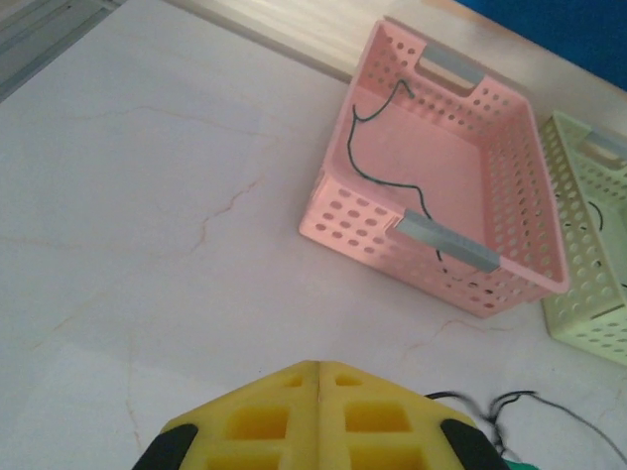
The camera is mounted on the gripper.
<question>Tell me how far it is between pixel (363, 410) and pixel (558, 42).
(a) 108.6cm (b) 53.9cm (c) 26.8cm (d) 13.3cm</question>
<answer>(b) 53.9cm</answer>
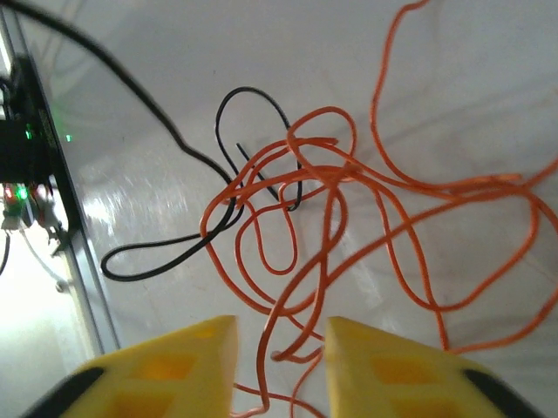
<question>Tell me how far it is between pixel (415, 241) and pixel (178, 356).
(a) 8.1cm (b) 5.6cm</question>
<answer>(a) 8.1cm</answer>
